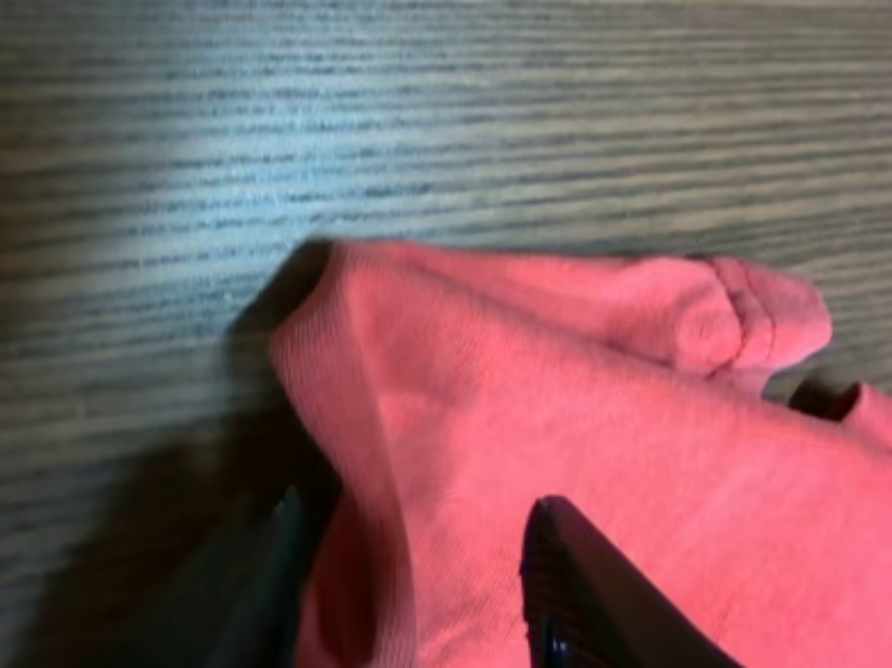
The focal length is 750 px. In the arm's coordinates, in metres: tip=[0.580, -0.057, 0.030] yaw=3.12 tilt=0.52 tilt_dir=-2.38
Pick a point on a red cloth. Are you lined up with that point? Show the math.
Red cloth: at (504, 380)
Going straight down, the gripper lands at: (374, 481)
Error right in the picture ≈ 0.023 m
Error up in the picture ≈ 0.012 m
Picture right, in the arm's axes = (cos(yaw), sin(yaw)) = (cos(3.12), sin(3.12)) = (-1.000, 0.022)
Picture up, in the arm's axes = (-sin(yaw), cos(yaw)) = (-0.022, -1.000)
Move = error right × picture right + error up × picture up = 0.023 × (-1.000, 0.022) + 0.012 × (-0.022, -1.000) = (-0.023, -0.011) m
Target = tip + move = (0.580, -0.057) + (-0.023, -0.011) = (0.557, -0.068) m
Distance to move = √((-0.023)² + (-0.011)²) = 0.025 m
Lined up (within 0.02 m)? 0.025 ≥ 0.02, so no
